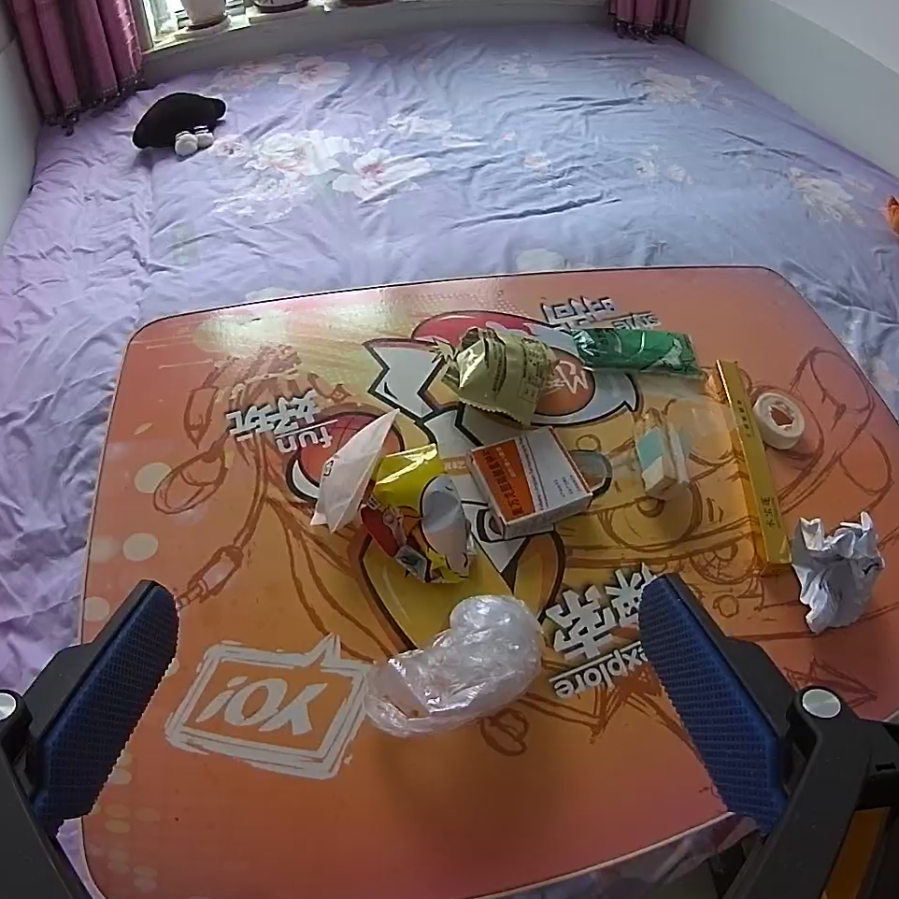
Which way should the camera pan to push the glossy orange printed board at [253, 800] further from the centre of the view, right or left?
right

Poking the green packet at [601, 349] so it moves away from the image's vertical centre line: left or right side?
left

